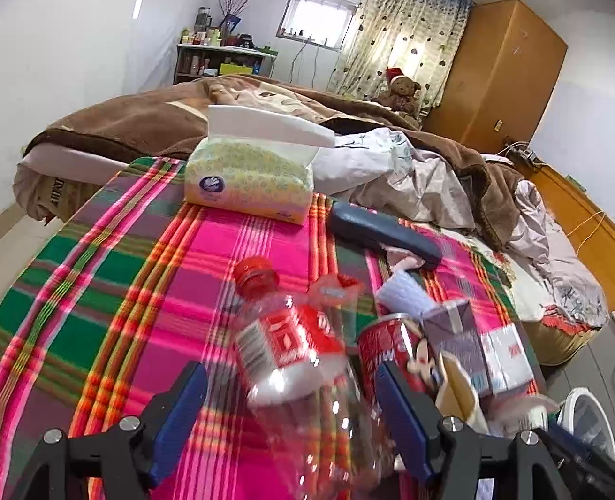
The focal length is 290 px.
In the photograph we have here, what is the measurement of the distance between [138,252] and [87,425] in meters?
0.149

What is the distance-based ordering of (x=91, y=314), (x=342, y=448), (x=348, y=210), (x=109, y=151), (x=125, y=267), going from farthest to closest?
1. (x=109, y=151)
2. (x=348, y=210)
3. (x=125, y=267)
4. (x=91, y=314)
5. (x=342, y=448)

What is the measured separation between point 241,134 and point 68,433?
11.64 inches

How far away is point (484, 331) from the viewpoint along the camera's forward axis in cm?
28.3

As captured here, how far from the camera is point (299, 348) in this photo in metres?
0.130

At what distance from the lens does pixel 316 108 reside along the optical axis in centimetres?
117.0

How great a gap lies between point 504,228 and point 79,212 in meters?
1.109

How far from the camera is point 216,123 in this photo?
27.0 centimetres

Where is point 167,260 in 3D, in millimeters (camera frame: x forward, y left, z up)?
(220, 115, -6)

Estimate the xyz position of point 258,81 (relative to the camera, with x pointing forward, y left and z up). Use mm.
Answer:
(1352, 242, 916)

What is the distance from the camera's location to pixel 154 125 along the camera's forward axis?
445 mm

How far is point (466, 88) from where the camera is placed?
1.704 meters

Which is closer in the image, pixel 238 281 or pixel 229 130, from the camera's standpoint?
pixel 238 281

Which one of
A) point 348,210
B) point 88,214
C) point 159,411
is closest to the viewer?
point 159,411

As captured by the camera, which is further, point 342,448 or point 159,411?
point 342,448

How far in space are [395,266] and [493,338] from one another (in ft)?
0.471

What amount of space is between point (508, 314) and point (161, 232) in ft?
1.454

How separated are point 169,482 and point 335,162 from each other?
52.4 cm

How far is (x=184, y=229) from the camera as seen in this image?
25.7 centimetres

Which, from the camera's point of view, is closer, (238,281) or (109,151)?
(238,281)

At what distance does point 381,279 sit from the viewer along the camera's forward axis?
0.291 metres

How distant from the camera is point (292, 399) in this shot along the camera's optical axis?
0.379 feet

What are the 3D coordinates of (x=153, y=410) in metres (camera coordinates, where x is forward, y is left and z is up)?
(0.071, 0.048, -0.049)
